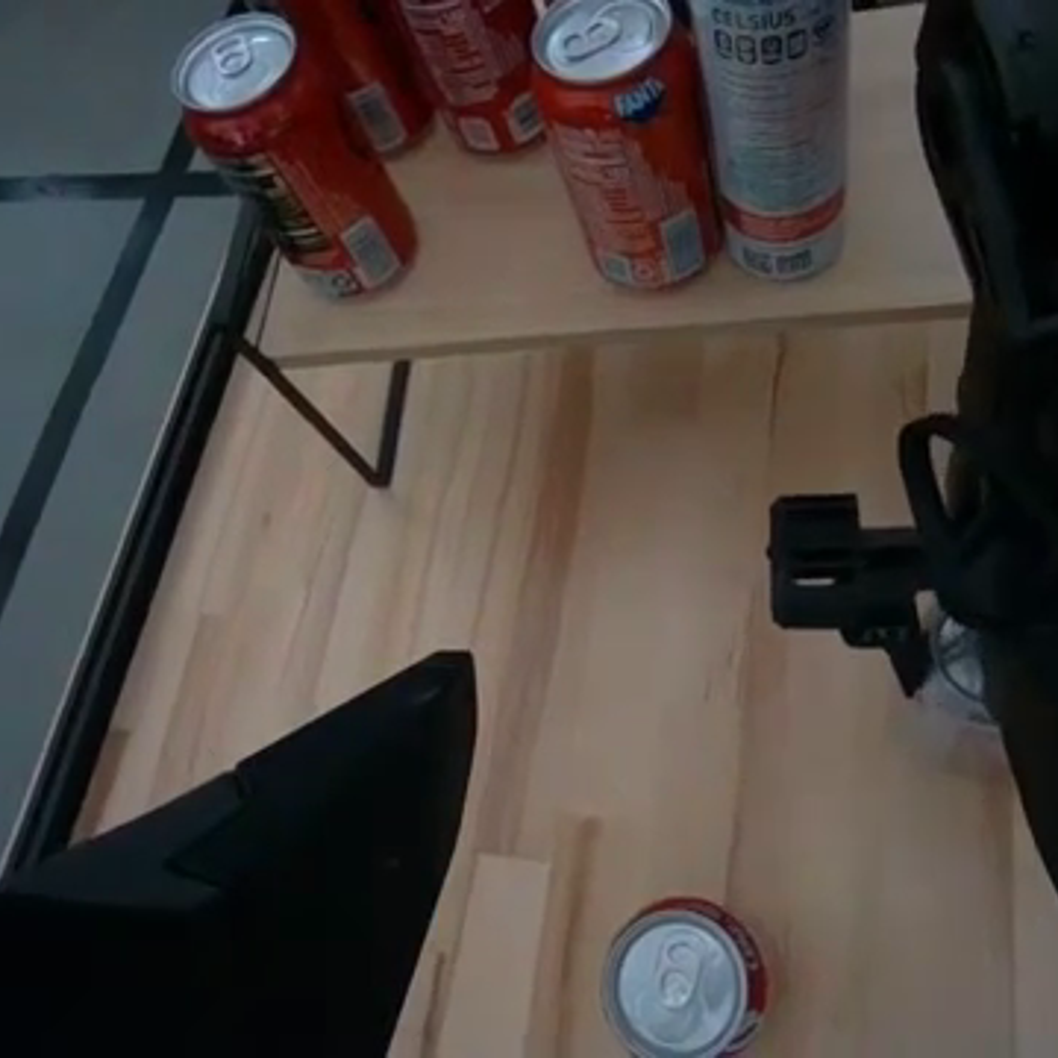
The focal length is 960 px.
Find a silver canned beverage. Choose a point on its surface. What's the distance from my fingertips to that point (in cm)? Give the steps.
Where the fingertips would meet: pixel (749, 704), depth ≈ 11.0 cm
Silver canned beverage: pixel (794, 245), depth ≈ 42.3 cm
Forward = object depth − fingertip depth = 42.3 − 11.0 = 31.3 cm
Right of the fingertips ≈ 4.9 cm
Down from the fingertips ≈ -14.9 cm
Total distance = √(forward² + right² + down²) = √(31.3² + 4.9² + (-14.9)²) = 35.0 cm
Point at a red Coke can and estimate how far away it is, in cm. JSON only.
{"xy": [383, 104], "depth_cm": 49.2}
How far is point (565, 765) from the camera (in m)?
0.519
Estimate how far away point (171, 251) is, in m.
1.906
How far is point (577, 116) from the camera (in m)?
0.363
